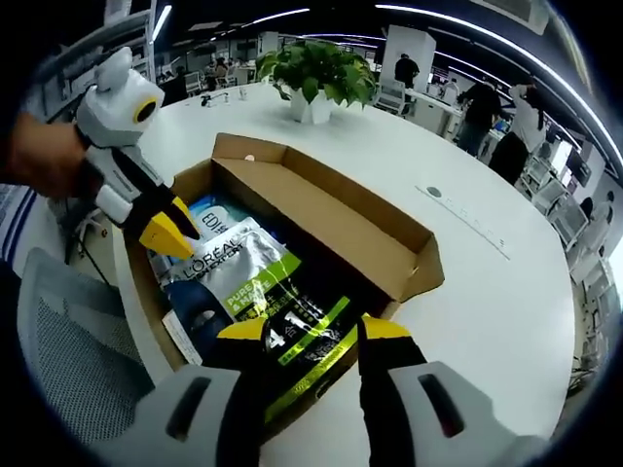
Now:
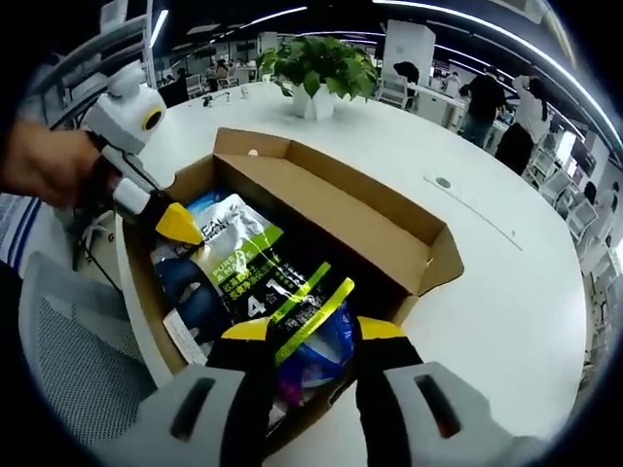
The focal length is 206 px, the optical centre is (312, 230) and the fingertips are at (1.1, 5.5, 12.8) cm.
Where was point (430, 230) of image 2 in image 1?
[418, 238]
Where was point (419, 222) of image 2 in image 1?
[407, 231]
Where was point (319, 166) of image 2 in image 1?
[314, 174]
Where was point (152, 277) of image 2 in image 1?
[151, 279]
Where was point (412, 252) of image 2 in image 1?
[398, 260]
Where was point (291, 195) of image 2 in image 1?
[285, 202]
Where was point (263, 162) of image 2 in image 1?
[259, 168]
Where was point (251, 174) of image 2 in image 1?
[248, 180]
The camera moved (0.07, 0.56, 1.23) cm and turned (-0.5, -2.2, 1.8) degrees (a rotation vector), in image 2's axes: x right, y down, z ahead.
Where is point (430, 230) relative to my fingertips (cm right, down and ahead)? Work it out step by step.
Match in image 1: (418, 238)
Lens distortion: too large to triangulate
Depth by eye ≈ 24.0 cm
Right of the camera ≈ 15.7 cm
Down from the camera ≈ 0.0 cm
Offset = (right, down, depth) − fingertips = (15.7, 0.0, 24.0) − (1.1, 5.5, 12.8) = (14.6, -5.5, 11.2) cm
Is that point where the fingertips would close? no
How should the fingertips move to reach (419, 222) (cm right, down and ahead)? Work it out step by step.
Match in image 1: (407, 231)
Lens distortion: small
With the camera's turn undone = (407, 231) rotated by (0.5, 2.2, -1.8) degrees = (417, 226)
Disparity in y = 226 − 222 = 4 px, too small to triangulate
Depth by eye ≈ 24.8 cm
Right of the camera ≈ 14.3 cm
Down from the camera ≈ -1.0 cm
Offset = (right, down, depth) − fingertips = (14.3, -1.0, 24.8) − (1.1, 5.5, 12.8) = (13.2, -6.5, 12.0) cm
Is that point where the fingertips would close? no
